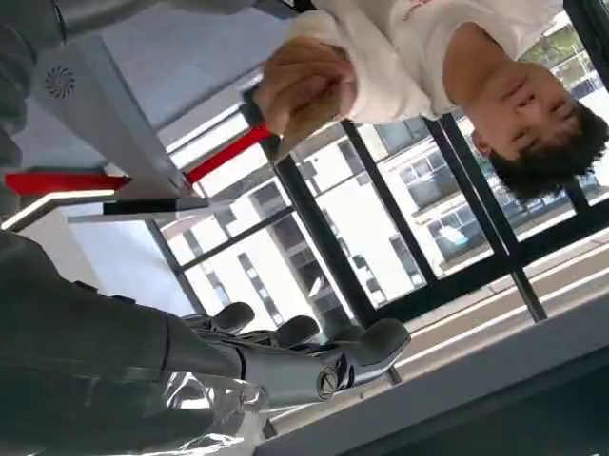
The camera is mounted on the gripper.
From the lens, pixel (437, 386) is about 3.1 m away.
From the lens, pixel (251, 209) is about 3.6 m away.
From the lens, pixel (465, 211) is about 3.3 m away.
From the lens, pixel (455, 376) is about 3.1 m away.
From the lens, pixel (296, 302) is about 3.5 m away.
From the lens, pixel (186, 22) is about 2.2 m away.
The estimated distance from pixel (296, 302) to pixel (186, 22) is 2.3 m.
